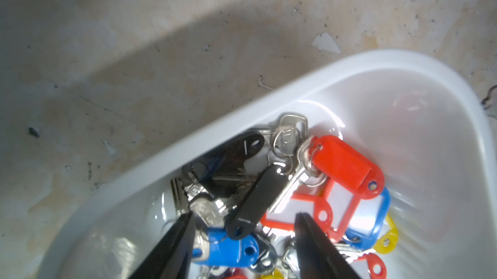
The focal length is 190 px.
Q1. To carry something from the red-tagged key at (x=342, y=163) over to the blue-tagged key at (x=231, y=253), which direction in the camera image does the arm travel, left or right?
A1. left

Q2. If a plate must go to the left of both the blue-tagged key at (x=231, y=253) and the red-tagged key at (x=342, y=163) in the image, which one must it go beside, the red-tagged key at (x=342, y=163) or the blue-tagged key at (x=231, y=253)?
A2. the blue-tagged key

